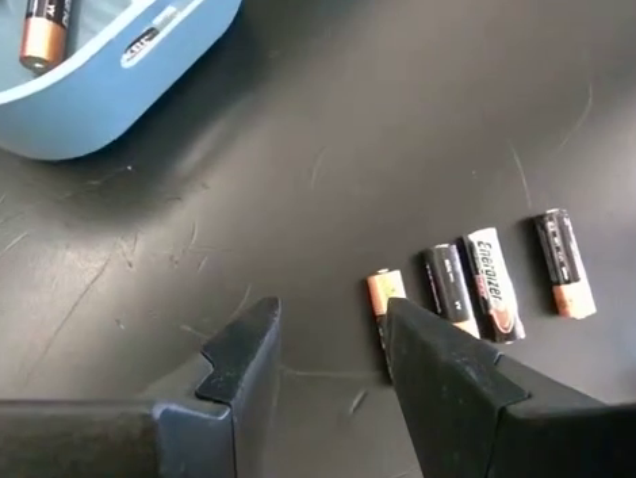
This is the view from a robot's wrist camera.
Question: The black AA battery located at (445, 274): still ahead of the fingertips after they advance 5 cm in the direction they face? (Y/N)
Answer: Y

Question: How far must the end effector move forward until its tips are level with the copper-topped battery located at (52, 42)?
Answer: 80 mm

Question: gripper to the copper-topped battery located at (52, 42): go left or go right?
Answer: left

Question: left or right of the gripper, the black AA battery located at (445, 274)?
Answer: right

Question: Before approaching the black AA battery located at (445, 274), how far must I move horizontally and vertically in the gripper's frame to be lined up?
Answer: 57 mm right / 23 mm down

